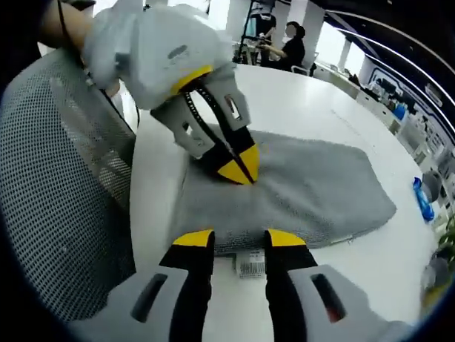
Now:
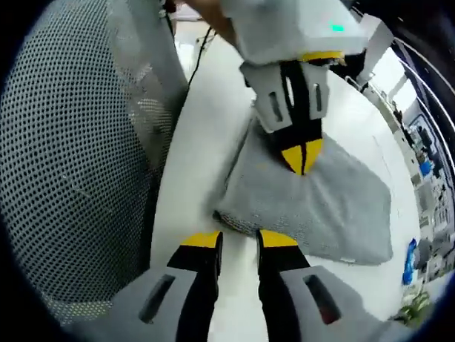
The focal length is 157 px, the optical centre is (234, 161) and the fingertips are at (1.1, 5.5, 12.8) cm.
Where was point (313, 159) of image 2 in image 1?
[256, 164]
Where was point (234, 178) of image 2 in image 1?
[181, 212]
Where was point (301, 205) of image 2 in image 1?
[260, 210]
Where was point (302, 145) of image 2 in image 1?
[236, 158]
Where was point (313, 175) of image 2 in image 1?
[264, 178]
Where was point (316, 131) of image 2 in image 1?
[246, 140]
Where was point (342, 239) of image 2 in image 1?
[324, 223]
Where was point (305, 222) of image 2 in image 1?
[270, 224]
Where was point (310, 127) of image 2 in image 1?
[238, 138]
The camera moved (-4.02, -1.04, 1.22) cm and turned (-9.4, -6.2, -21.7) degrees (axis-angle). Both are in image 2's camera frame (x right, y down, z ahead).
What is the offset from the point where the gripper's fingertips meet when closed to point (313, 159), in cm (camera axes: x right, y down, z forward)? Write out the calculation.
Match in image 1: (256, 164)
Lens distortion: too large to triangulate
Depth by eye ≈ 15.6 cm
Right of the camera ≈ 8.6 cm
Down from the camera ≈ -0.2 cm
From the fingertips = (right, down, depth) - fingertips = (8.6, -0.2, 15.6) - (1.1, 5.5, 12.8) = (7.5, -5.7, 2.8) cm
Between the fingers? no
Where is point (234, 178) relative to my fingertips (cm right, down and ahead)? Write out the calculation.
Match in image 1: (181, 212)
Lens distortion: too large to triangulate
Depth by eye ≈ 14.4 cm
Right of the camera = (x - centre x) · depth / focal length = (234 - 234) · 14.4 / 157 = 0.0 cm
Down from the camera = (y - centre y) · depth / focal length = (178 - 161) · 14.4 / 157 = 1.6 cm
From the fingertips = (right, down, depth) - fingertips = (0.0, 1.6, 14.4) - (1.1, 5.5, 12.8) = (-1.1, -3.9, 1.6) cm
Between the fingers? no
